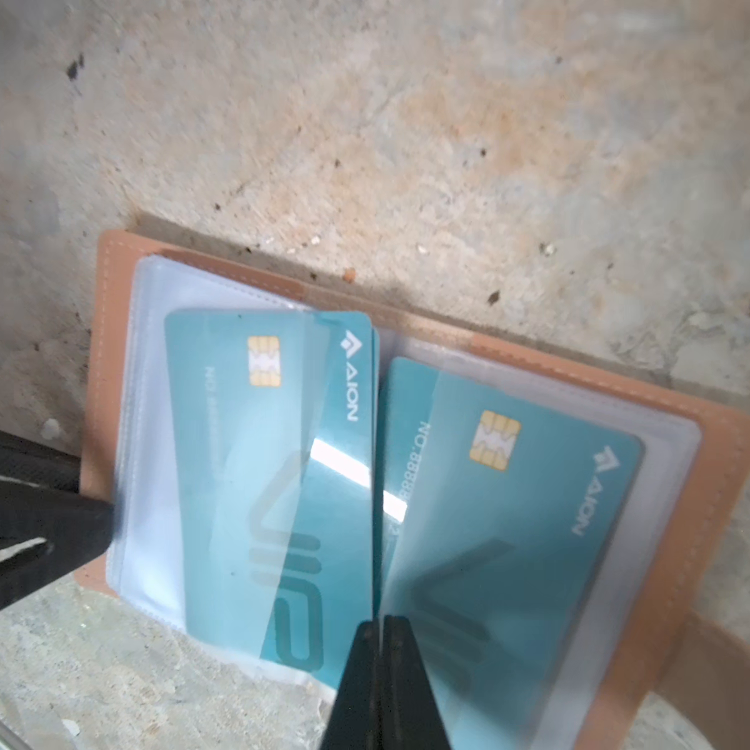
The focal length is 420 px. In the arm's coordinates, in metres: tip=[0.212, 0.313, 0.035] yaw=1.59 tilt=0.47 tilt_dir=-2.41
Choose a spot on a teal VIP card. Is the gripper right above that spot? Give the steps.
Teal VIP card: at (343, 570)
Going straight down, the gripper lands at: (402, 595)
Offset right in the image ≈ -0.011 m
Offset up in the image ≈ 0.012 m
Image right, in the arm's axes = (cos(yaw), sin(yaw)) = (cos(1.59), sin(1.59)) = (-0.019, 1.000)
Image up, in the arm's axes = (-sin(yaw), cos(yaw)) = (-1.000, -0.019)
Move = offset right * image right + offset up * image up = -0.011 * (-0.019, 1.000) + 0.012 * (-1.000, -0.019) = (-0.012, -0.011) m
New position = tip + move = (0.212, 0.313) + (-0.012, -0.011) = (0.200, 0.302) m
Distance to move = sqrt((-0.012)^2 + (-0.011)^2) = 0.016 m
Lined up (within 0.02 m)? 0.016 < 0.02, so yes
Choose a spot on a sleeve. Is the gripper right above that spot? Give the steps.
Sleeve: at (148, 422)
Going straight down, the gripper lands at: (402, 595)
Offset right in the image ≈ -0.067 m
Offset up in the image ≈ 0.043 m
Image right, in the arm's axes = (cos(yaw), sin(yaw)) = (cos(1.59), sin(1.59)) = (-0.019, 1.000)
Image up, in the arm's axes = (-sin(yaw), cos(yaw)) = (-1.000, -0.019)
Move = offset right * image right + offset up * image up = -0.067 * (-0.019, 1.000) + 0.043 * (-1.000, -0.019) = (-0.042, -0.068) m
New position = tip + move = (0.212, 0.313) + (-0.042, -0.068) = (0.170, 0.245) m
Distance to move = sqrt((-0.042)^2 + (-0.068)^2) = 0.080 m
Lined up (within 0.02 m)? 0.080 >= 0.02, so no
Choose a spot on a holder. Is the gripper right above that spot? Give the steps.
Holder: at (714, 467)
Going straight down, the gripper lands at: (402, 595)
Offset right in the image ≈ 0.067 m
Offset up in the image ≈ 0.040 m
Image right, in the arm's axes = (cos(yaw), sin(yaw)) = (cos(1.59), sin(1.59)) = (-0.019, 1.000)
Image up, in the arm's axes = (-sin(yaw), cos(yaw)) = (-1.000, -0.019)
Move = offset right * image right + offset up * image up = 0.067 * (-0.019, 1.000) + 0.040 * (-1.000, -0.019) = (-0.041, 0.066) m
New position = tip + move = (0.212, 0.313) + (-0.041, 0.066) = (0.171, 0.379) m
Distance to move = sqrt((-0.041)^2 + 0.066^2) = 0.078 m
Lined up (within 0.02 m)? 0.078 >= 0.02, so no
